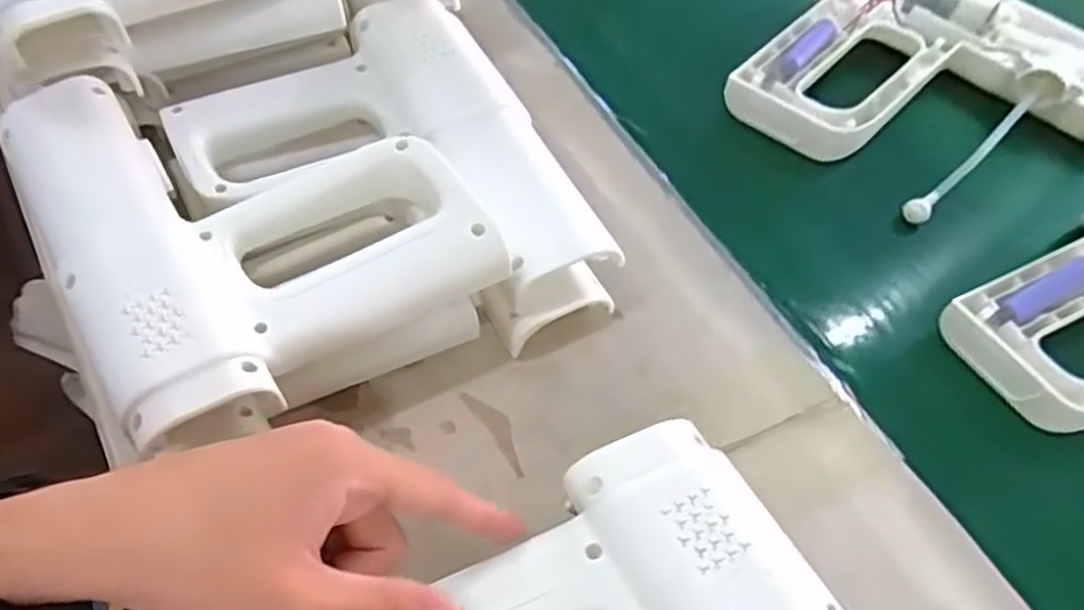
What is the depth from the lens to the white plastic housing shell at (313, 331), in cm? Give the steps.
Opposite edges: (75, 367), (490, 219)
Real span across the view ≈ 20.7 cm
Span in pixels = √((490 − 75)² + (367 − 219)²) = 441 px
Focal length ≈ 760 px
Depth = focal length × real span ÷ span in pixels = 760 × 20.7 ÷ 441 = 35.7 cm
